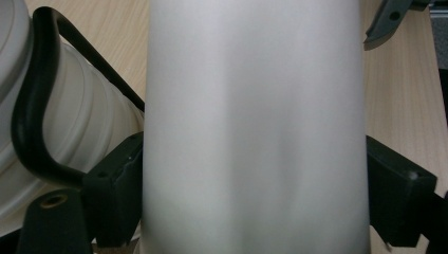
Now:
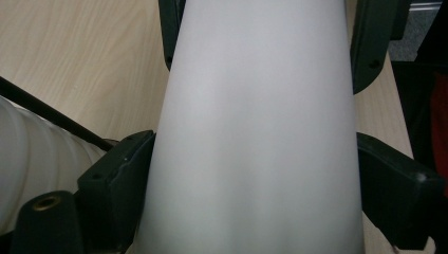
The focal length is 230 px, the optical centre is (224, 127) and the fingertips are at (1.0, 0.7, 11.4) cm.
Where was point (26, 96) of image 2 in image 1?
[94, 52]
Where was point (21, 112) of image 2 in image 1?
[91, 69]
